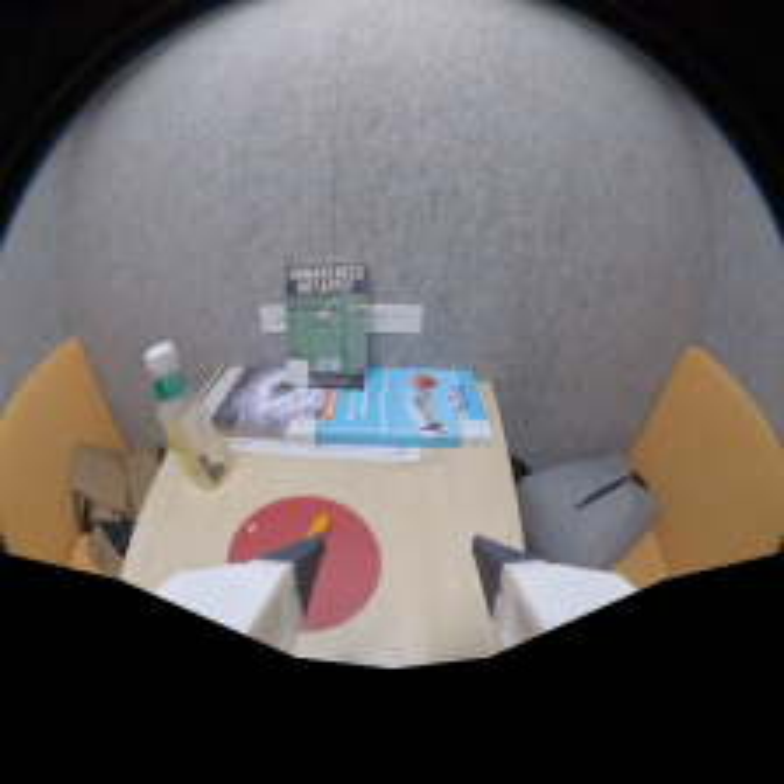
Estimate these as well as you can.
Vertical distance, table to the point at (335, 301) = 16.7cm.
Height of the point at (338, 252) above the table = 24.2cm.
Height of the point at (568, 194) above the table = 39.0cm.
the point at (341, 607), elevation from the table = 0.0cm.
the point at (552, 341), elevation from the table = 9.9cm.
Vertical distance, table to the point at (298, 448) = 0.0cm.
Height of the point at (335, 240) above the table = 26.4cm.
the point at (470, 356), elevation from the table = 5.5cm.
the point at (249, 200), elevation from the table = 35.4cm.
